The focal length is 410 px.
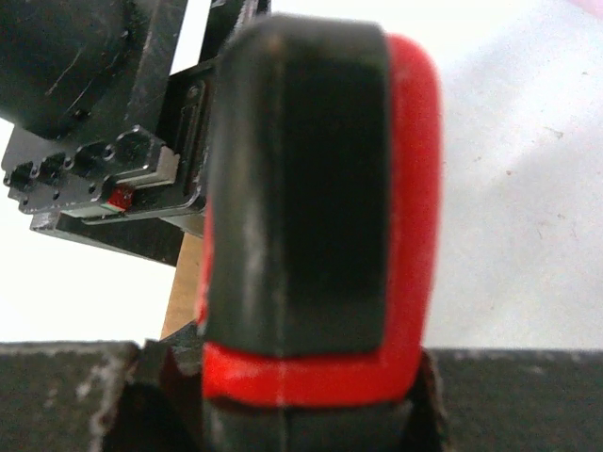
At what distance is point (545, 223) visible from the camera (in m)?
0.341

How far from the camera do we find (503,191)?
35.4 cm

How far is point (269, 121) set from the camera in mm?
40

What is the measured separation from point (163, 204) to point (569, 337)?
0.311m

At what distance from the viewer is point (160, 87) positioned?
11.8cm

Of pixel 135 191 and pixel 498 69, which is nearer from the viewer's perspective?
pixel 135 191

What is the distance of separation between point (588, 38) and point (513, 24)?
7.8 cm

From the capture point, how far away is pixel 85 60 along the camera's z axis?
0.110 metres

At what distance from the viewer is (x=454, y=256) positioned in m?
0.326

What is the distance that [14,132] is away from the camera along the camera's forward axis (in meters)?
0.144

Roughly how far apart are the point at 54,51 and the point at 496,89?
1.336 feet

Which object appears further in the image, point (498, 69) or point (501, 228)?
point (498, 69)

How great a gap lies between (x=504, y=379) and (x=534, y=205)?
1.176 ft

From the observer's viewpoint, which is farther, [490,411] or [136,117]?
[136,117]

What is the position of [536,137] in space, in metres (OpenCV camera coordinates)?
(0.218, -0.082, 0.381)

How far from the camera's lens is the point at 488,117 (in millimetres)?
390

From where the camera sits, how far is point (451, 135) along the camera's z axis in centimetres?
38.0

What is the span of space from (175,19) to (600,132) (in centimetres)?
41.4

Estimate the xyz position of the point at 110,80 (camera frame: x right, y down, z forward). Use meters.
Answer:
(-0.056, -0.043, 0.117)

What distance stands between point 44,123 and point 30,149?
0.023m

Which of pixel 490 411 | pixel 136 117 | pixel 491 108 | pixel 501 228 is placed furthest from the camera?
pixel 491 108

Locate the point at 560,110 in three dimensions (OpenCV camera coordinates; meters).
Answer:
(0.250, -0.112, 0.396)

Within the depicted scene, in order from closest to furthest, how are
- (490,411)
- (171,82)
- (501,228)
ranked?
(490,411)
(171,82)
(501,228)
